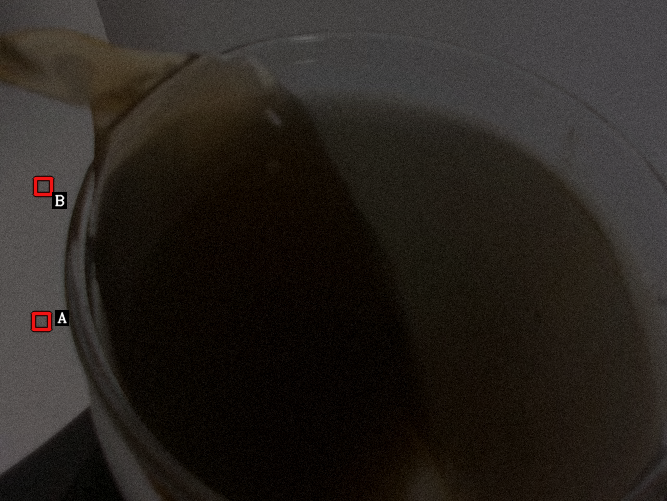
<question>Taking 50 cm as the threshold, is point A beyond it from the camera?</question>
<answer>no</answer>
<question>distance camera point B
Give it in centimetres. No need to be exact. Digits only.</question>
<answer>23</answer>
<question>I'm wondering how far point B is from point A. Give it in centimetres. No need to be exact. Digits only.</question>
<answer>5</answer>
